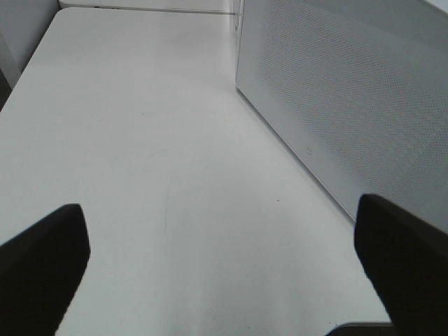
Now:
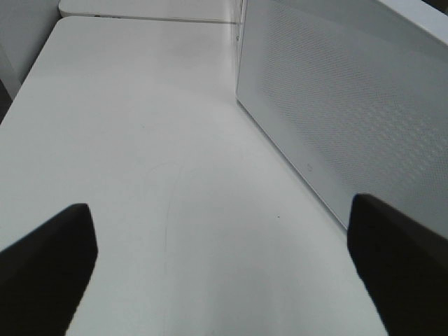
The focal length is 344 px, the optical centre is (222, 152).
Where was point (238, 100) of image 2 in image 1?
[238, 88]
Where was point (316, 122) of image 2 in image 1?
[316, 109]
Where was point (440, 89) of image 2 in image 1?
[440, 73]
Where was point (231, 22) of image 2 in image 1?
[230, 13]
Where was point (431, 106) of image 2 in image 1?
[431, 90]
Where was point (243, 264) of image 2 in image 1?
[245, 248]
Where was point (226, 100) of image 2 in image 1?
[226, 90]
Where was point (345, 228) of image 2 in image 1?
[347, 213]
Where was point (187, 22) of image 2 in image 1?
[186, 13]
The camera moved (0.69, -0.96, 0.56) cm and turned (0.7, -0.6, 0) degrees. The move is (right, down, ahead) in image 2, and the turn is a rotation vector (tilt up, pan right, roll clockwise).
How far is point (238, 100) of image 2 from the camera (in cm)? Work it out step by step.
Match in image 1: (238, 88)
Lens distortion: small
Corrected for the turn = (238, 88) rotated by (-0.7, 0.6, 0) degrees = (242, 92)
Parallax in y = 92 − 100 = -8 px, too small to triangulate
Depth ≈ 54.9 cm
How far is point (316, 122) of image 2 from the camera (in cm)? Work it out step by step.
Match in image 1: (316, 109)
Lens distortion: small
Corrected for the turn = (316, 109) rotated by (-0.7, 0.6, 0) degrees = (320, 113)
Parallax in y = 113 − 122 = -9 px, too small to triangulate
Depth ≈ 38.4 cm
